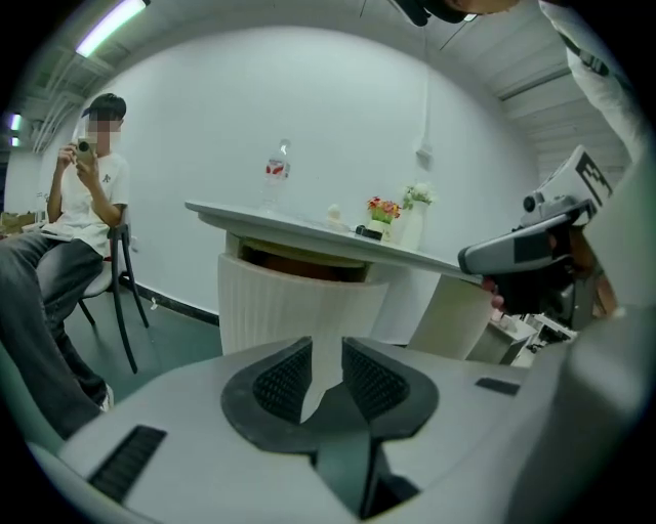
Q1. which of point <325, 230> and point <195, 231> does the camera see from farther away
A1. Point <195, 231>

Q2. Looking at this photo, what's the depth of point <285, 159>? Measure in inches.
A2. 15.1 in

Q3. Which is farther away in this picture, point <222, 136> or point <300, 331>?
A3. Point <222, 136>

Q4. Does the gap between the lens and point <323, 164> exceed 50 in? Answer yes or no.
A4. No

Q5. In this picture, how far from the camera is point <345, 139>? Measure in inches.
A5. 25.9 in

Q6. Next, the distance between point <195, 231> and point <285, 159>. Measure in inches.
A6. 27.7 in

